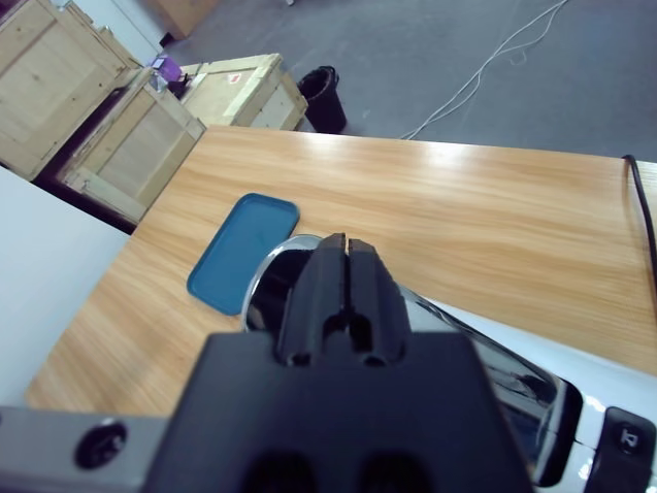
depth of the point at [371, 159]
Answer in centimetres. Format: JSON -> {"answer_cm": 55.4}
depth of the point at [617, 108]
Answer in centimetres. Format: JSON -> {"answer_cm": 116.8}
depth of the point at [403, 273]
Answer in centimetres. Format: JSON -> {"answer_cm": 42.9}
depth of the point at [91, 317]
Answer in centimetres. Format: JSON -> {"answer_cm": 67.9}
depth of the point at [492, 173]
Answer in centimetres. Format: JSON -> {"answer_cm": 44.5}
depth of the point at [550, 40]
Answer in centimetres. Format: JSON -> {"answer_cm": 145.4}
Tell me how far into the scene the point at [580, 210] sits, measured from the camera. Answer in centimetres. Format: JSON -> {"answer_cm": 37.3}
